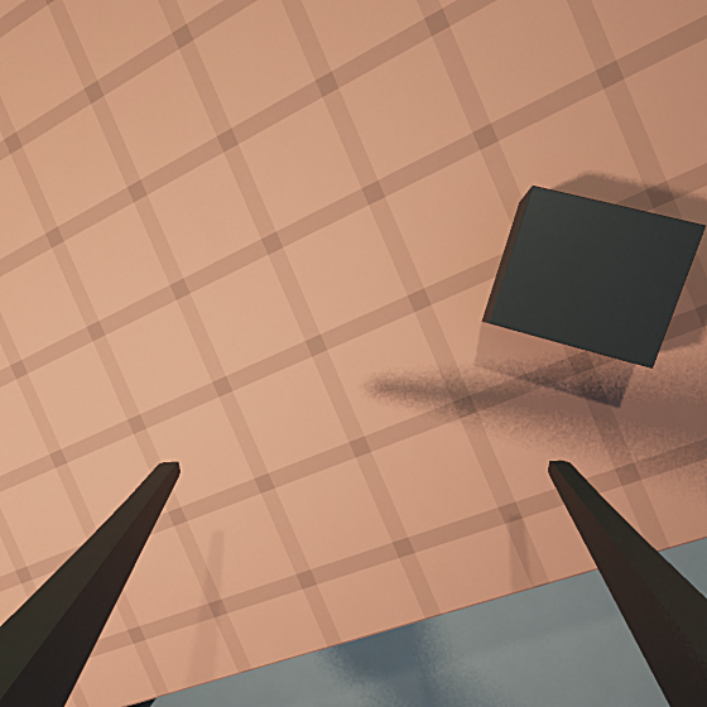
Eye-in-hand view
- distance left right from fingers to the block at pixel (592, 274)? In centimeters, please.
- Looks like 7 centimeters to the right.
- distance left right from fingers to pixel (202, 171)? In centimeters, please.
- Looks like 6 centimeters to the left.
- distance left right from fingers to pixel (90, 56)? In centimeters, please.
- Looks like 11 centimeters to the left.
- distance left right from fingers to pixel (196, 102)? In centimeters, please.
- Looks like 7 centimeters to the left.
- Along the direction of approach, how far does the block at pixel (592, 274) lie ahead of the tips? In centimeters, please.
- 3 centimeters.
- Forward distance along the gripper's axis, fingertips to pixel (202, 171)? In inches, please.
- It's 4 inches.
